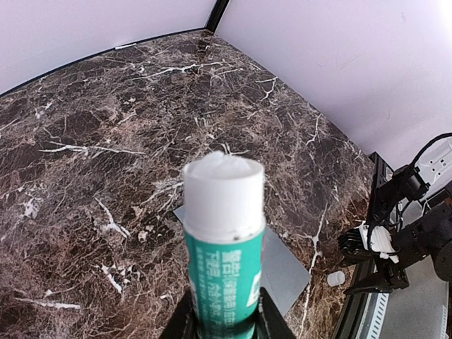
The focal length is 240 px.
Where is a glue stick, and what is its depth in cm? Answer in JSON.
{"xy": [223, 194], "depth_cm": 5.5}
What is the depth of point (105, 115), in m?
0.38
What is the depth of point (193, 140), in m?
0.42
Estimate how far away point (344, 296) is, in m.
0.35
